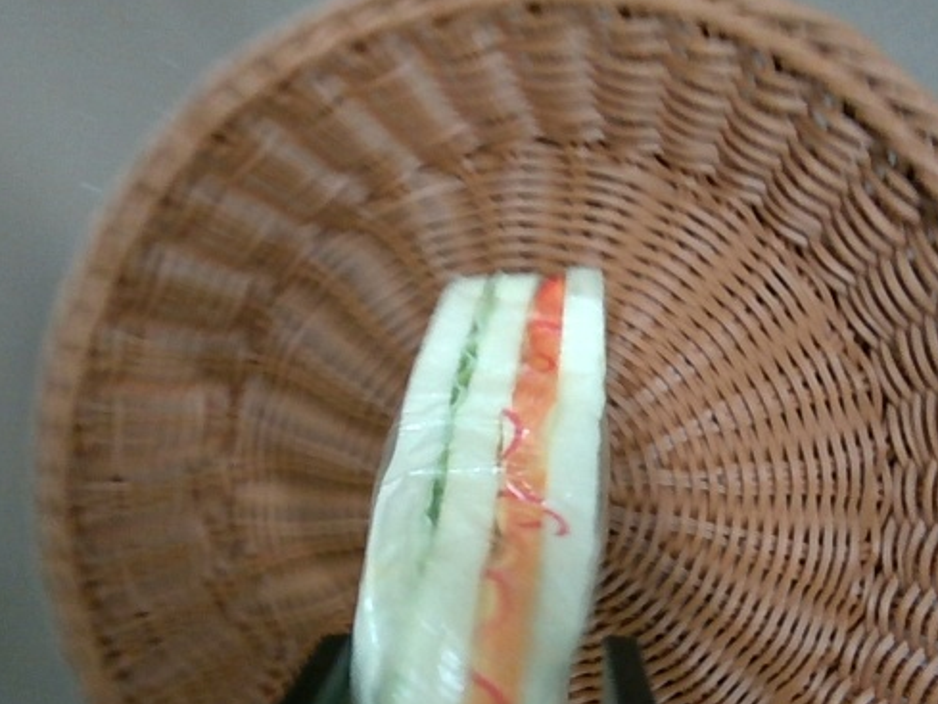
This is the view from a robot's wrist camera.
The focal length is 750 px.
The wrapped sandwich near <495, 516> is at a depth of six inches.
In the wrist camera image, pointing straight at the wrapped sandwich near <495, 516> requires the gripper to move up.
